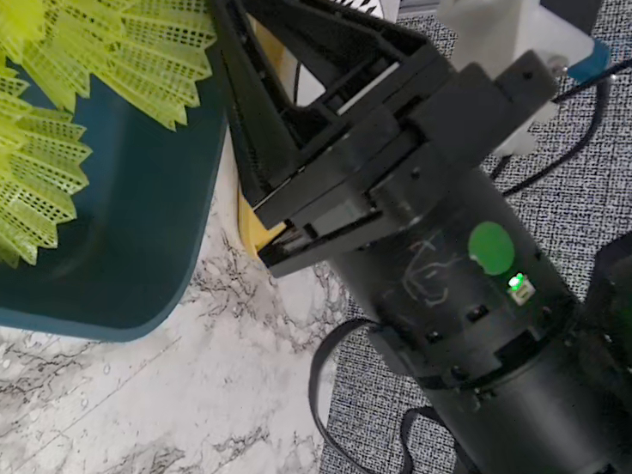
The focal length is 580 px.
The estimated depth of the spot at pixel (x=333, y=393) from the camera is 0.744 metres.
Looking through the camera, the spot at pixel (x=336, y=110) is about 0.179 metres away.
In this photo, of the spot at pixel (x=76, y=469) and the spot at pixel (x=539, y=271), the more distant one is the spot at pixel (x=76, y=469).
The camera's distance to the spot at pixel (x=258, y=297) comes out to 0.481 metres.
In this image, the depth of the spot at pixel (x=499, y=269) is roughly 0.176 metres.
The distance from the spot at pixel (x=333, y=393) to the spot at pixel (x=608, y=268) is 0.582 metres.
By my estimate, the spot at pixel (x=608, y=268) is 0.193 metres from the camera.
